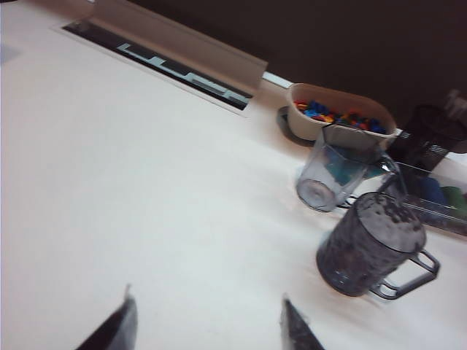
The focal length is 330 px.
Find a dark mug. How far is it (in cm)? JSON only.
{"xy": [360, 265], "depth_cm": 34.3}
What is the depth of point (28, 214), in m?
0.345
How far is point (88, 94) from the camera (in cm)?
50.5
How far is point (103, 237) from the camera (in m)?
0.350
